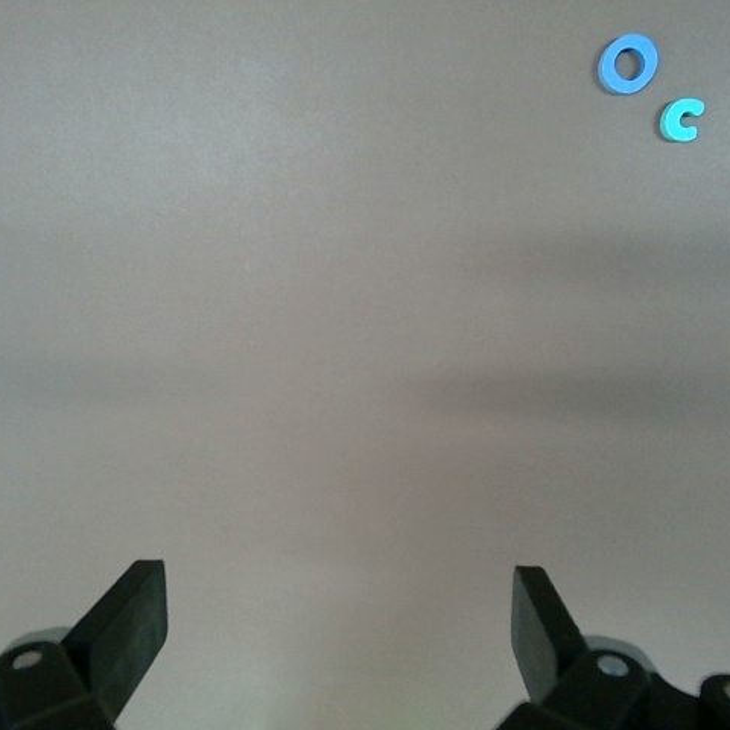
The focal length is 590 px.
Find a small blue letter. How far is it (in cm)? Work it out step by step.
Pixel: (637, 44)
Edge pixels: (628, 34), (628, 93)
Size in pixels = 93 - 34 = 59 px
True size ≈ 3.4 cm
Depth = focal length × true size / size in pixels = 590 × 3.4 / 59 = 34.0 cm
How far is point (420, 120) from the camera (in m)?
0.380
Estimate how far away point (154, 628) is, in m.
0.144
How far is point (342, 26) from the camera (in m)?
0.366
